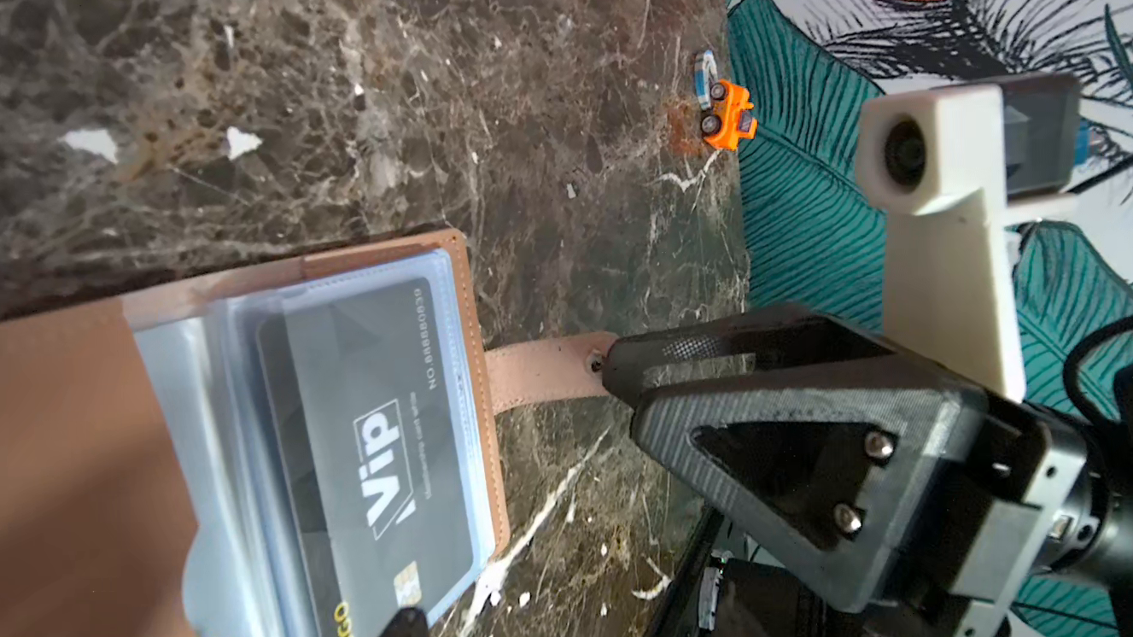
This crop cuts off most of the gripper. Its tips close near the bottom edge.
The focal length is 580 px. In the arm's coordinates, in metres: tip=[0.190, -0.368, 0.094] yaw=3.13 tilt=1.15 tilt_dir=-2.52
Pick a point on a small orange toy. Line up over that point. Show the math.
Small orange toy: at (727, 122)
Going straight down, the gripper lands at: (302, 568)
Offset right in the image: about 0.324 m
Offset up in the image: about 0.210 m
Image right, in the arm's axes = (cos(yaw), sin(yaw)) = (cos(3.13), sin(3.13)) = (-1.000, 0.012)
Image up, in the arm's axes = (-sin(yaw), cos(yaw)) = (-0.012, -1.000)
Move = offset right * image right + offset up * image up = 0.324 * (-1.000, 0.012) + 0.210 * (-0.012, -1.000) = (-0.327, -0.206) m
Target = tip + move = (0.190, -0.368) + (-0.327, -0.206) = (-0.137, -0.574) m
Distance to move = sqrt((-0.327)^2 + (-0.206)^2) = 0.386 m
Lined up before moving (within 0.02 m)? 0.386 >= 0.02, so no
